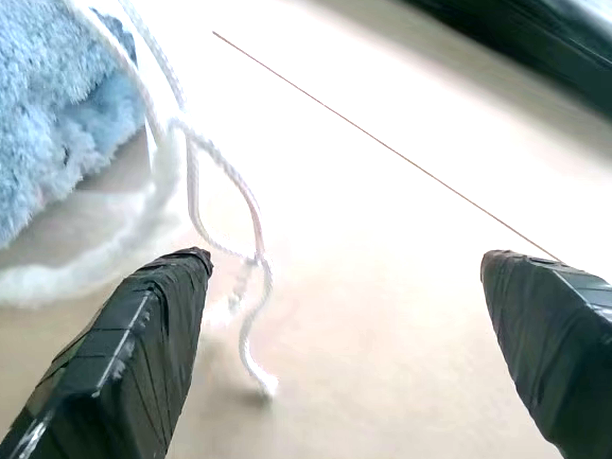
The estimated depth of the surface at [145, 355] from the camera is 6.3 cm.
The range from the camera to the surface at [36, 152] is 11.8 cm.
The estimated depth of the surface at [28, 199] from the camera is 11.9 cm.
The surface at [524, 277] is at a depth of 8.3 cm.
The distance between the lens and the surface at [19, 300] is 11.7 cm.
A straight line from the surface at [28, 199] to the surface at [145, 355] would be 8.4 cm long.
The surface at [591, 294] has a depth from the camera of 6.7 cm.
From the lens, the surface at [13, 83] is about 11.0 cm away.
